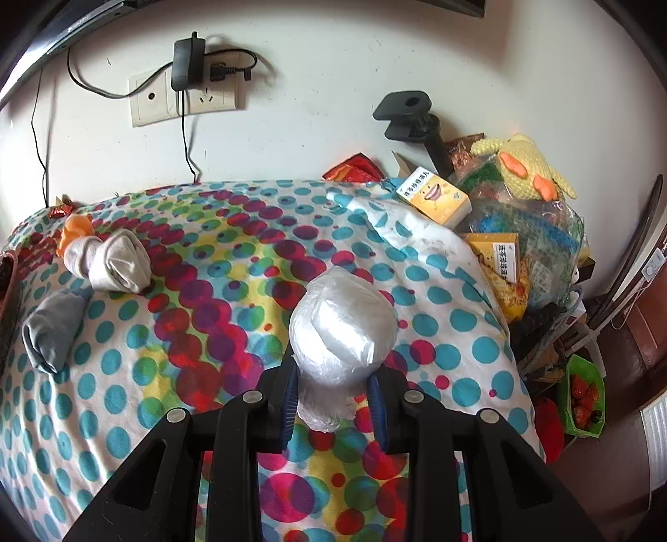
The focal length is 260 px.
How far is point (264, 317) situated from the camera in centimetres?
19.8

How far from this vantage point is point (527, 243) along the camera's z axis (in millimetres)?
280

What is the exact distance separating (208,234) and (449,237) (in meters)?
0.272

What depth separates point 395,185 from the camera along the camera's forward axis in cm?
38.5

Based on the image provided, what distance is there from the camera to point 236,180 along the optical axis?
368mm

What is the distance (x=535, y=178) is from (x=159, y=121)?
0.542 metres

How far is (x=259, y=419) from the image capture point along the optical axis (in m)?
0.069

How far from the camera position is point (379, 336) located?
0.317 feet

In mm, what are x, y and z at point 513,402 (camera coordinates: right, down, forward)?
(147, 97, 154)

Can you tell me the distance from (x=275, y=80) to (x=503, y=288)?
39.0 centimetres

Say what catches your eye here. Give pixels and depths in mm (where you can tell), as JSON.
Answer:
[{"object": "white sock roll", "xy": [121, 263], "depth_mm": 168}, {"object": "green basket", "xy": [584, 396]}, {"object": "orange toy", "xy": [75, 227]}, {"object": "grey sock roll", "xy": [54, 329]}, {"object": "knitted yellow toy", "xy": [525, 167], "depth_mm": 251}, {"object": "black clamp mount", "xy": [413, 117], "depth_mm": 255}]

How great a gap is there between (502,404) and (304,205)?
316 millimetres

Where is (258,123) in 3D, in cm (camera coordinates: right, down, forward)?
(-10.7, -22.9, 30.7)

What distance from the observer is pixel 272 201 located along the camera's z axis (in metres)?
0.328

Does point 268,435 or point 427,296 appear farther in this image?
point 427,296

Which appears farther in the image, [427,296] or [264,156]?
[264,156]

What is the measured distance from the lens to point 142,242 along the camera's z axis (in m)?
0.249

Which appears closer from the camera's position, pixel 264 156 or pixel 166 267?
pixel 166 267
